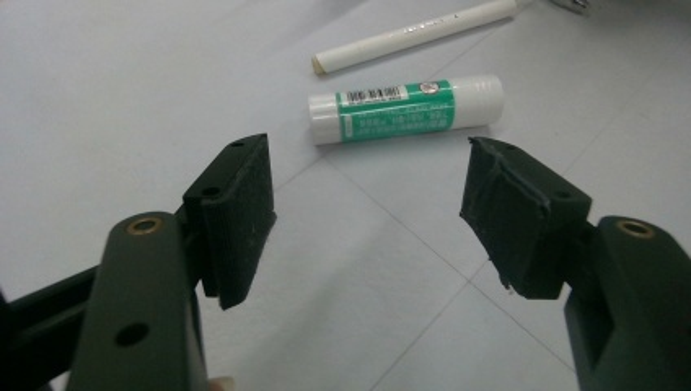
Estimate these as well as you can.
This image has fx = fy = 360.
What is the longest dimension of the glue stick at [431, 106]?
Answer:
94 millimeters.
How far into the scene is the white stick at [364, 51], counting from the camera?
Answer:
Estimated at 216 millimeters.
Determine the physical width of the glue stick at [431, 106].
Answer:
24 millimeters, roughly.
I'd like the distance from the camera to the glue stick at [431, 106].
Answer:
Maybe 171 millimeters.
